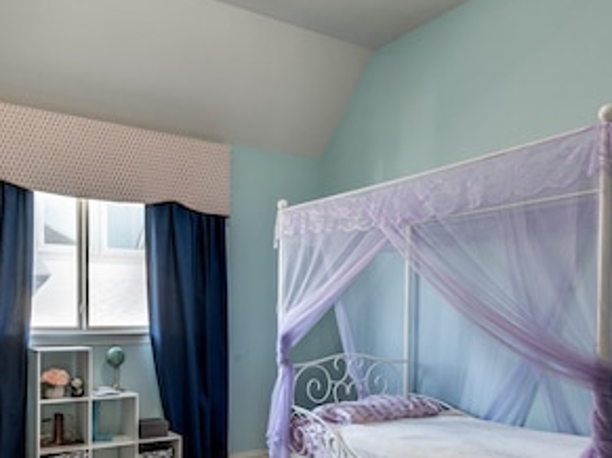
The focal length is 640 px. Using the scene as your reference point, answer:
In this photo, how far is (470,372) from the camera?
4.45 meters

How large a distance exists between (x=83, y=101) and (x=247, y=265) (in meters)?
1.89

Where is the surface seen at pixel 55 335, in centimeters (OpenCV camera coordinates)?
(-182, 77, 443)

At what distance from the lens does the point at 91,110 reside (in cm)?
473

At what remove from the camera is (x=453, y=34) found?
489 centimetres

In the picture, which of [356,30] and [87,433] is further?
[356,30]

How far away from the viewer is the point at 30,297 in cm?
422

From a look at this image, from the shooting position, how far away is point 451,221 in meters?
4.39

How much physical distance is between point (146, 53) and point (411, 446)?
10.5 ft

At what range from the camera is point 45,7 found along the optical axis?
160 inches

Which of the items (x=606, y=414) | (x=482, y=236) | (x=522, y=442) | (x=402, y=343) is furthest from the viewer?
(x=402, y=343)

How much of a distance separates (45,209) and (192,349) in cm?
154

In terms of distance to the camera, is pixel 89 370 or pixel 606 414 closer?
pixel 606 414

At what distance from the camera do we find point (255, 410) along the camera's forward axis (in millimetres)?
5394

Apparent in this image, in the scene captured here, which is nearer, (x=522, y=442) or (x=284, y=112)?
(x=522, y=442)

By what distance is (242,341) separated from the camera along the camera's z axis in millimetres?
5399

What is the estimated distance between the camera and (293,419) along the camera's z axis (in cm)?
421

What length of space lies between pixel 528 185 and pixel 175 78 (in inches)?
112

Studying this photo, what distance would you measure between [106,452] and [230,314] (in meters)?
1.50

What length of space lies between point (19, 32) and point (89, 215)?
1355 mm

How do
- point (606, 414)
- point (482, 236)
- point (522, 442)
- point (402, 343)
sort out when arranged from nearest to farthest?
1. point (606, 414)
2. point (522, 442)
3. point (482, 236)
4. point (402, 343)

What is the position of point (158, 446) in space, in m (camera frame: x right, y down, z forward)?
(-1.13, 1.67, 4.65)

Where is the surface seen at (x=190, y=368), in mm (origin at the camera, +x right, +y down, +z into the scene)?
(-925, 1115, 4899)
